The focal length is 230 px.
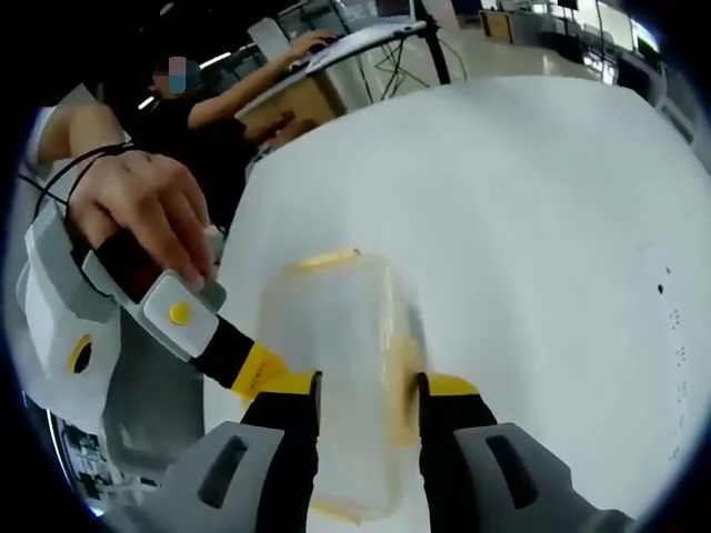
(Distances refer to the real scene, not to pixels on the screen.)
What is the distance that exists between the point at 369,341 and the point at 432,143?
264mm

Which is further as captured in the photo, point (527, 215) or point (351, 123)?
point (351, 123)

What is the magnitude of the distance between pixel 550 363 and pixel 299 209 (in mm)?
345

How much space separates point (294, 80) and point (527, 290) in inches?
69.60

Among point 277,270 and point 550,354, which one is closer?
point 550,354

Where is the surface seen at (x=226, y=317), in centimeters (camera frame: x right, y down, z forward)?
(-19.9, 6.7, 29.1)

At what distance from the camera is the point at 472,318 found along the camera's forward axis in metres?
0.172

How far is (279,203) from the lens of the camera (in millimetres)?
354

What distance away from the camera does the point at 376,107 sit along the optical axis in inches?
15.65

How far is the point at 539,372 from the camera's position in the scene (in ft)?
0.426

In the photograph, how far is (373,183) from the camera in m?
0.284

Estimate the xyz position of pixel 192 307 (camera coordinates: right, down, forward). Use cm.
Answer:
(-6.8, 1.5, 7.4)

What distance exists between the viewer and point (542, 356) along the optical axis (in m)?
0.134

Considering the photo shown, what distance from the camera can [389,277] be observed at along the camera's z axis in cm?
21.8

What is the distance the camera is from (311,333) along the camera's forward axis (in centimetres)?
22.4

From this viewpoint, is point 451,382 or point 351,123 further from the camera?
point 351,123

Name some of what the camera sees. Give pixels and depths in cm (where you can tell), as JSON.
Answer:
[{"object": "container", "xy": [339, 355], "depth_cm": 20.3}, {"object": "person", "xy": [222, 100]}]

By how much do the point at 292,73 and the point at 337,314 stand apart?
175.2 centimetres
